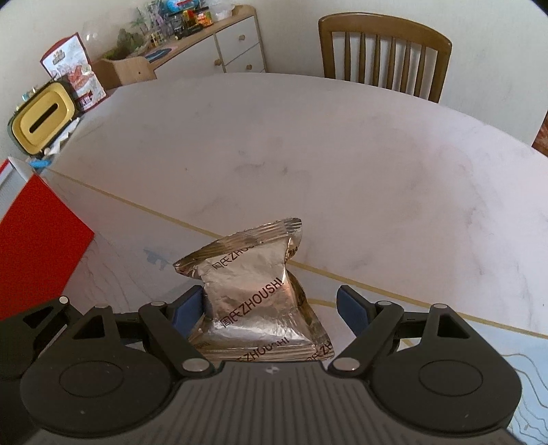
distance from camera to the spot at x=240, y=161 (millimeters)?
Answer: Close to 267 mm.
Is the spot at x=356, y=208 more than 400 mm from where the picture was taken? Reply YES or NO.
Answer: NO.
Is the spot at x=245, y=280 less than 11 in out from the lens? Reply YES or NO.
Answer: YES.
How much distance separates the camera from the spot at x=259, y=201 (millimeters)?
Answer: It's about 232 mm away.
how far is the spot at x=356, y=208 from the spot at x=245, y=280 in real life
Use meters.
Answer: Around 0.118 m, point to point.
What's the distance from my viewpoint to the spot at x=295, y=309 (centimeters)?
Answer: 15.1 cm from the camera.
